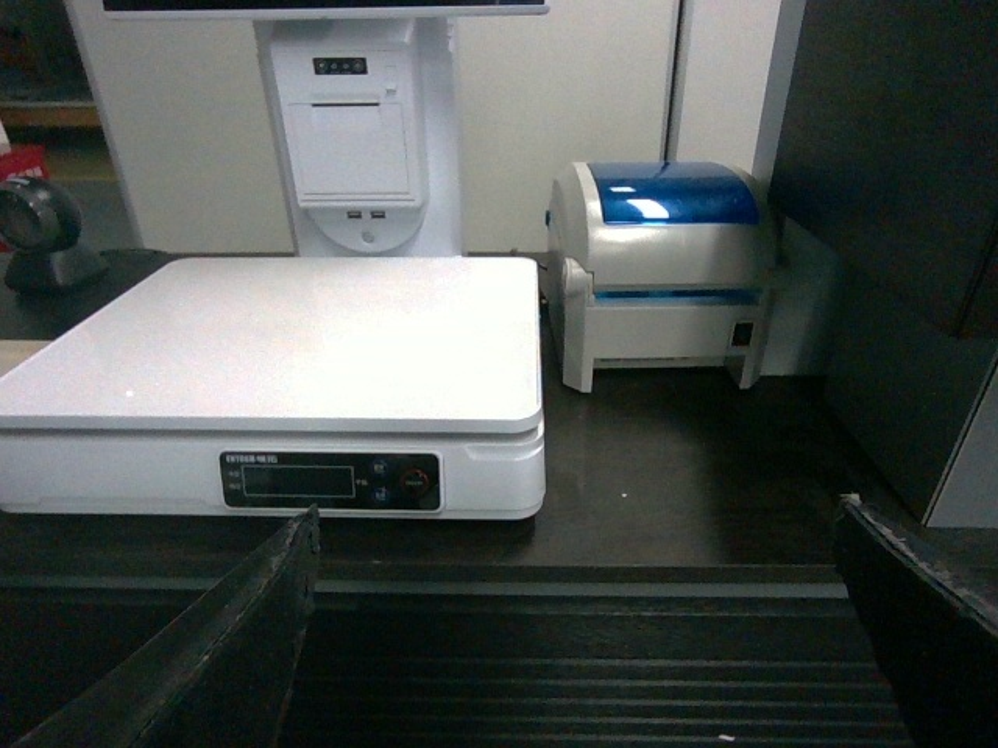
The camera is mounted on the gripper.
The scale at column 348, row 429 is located 11.2 inches from the end effector's fingertips.
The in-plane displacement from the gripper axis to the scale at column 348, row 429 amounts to 4.2 inches to the left and 5.3 inches down.
